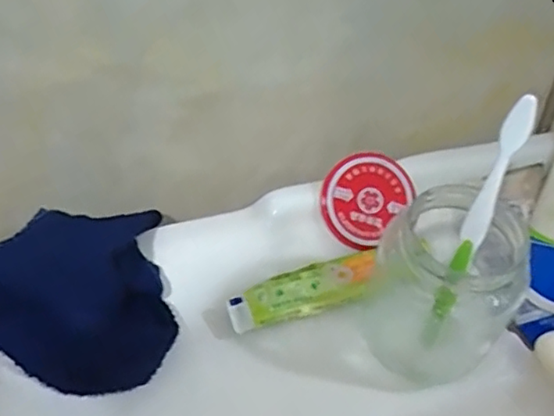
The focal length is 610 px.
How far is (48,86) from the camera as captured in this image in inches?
15.29

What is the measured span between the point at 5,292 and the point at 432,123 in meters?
0.333

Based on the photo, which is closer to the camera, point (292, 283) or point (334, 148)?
point (292, 283)

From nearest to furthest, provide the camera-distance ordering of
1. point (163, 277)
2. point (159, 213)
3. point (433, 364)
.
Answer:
point (433, 364), point (163, 277), point (159, 213)

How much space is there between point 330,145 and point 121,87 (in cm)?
16.6

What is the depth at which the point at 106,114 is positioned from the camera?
416 millimetres

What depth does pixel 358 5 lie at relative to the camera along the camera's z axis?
41.2 cm

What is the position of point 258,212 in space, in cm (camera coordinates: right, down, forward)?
(-1.4, 0.3, 44.8)

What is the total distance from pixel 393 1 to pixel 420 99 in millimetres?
88

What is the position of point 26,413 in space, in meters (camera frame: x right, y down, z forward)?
(-0.143, 0.117, 0.349)

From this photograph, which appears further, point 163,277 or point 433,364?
point 163,277

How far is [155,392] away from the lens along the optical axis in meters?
0.377

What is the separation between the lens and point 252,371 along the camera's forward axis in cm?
39.0

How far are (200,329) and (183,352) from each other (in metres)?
0.019

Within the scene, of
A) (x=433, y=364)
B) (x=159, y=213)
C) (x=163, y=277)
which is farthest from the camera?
(x=159, y=213)

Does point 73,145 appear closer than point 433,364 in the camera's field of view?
No

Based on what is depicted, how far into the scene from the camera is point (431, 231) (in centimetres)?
45.5

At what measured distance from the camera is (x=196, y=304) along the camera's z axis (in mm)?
417

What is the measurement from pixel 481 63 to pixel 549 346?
0.698 feet

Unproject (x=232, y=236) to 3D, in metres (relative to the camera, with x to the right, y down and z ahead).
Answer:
(-0.032, 0.020, 0.439)

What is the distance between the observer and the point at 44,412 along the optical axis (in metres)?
0.351

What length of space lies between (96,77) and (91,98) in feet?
0.051

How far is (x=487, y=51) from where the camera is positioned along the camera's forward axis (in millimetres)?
461
